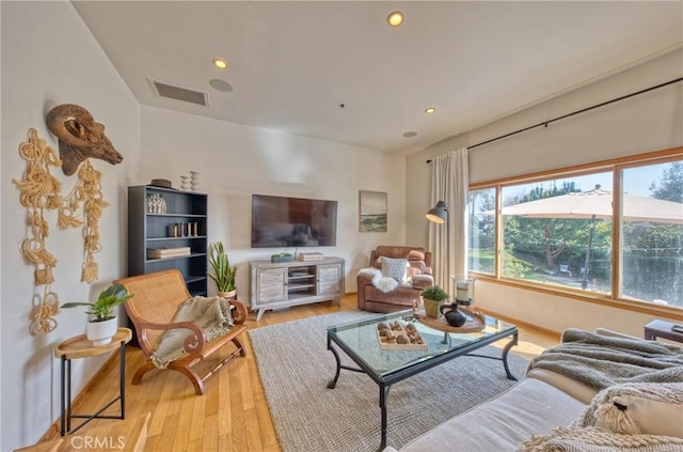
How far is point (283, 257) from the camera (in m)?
3.62
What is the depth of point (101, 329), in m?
1.39
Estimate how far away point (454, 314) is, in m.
1.89
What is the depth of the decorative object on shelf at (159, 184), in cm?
261.3
